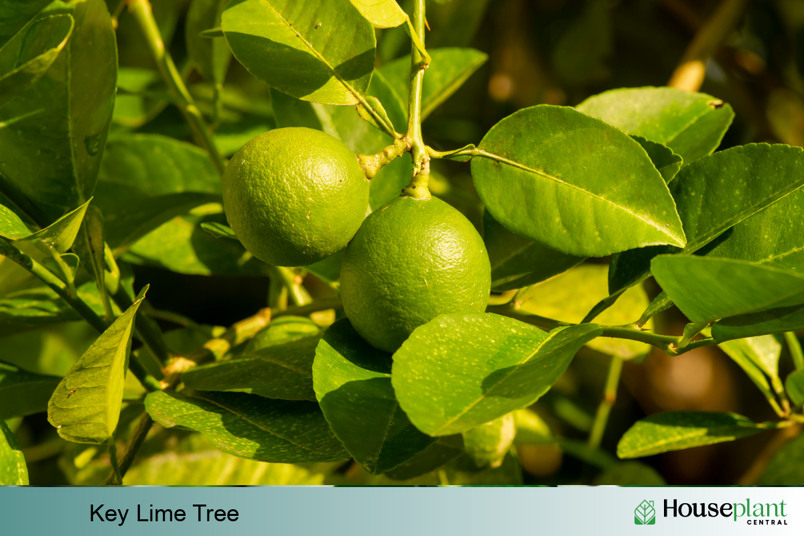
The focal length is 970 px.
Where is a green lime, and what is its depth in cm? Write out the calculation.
Position in the image: (411, 270)
Edges: (347, 315), (473, 228)
Span in the image = √((473 - 347)² + (315 - 228)²) = 153 px
Real span ≈ 4.0 cm
Distance = focal length × real span / span in the image = 970 × 4.0 / 153 = 25.4 cm
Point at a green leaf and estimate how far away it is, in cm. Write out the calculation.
Position in the image: (573, 184)
Edges: (480, 147), (683, 230)
Span in the image = √((683 - 480)² + (230 - 147)²) = 219 px
Real span ≈ 5.8 cm
Distance = focal length × real span / span in the image = 970 × 5.8 / 219 = 25.7 cm
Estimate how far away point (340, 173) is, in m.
0.254
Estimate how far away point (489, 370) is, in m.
0.235
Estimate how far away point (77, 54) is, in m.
0.296
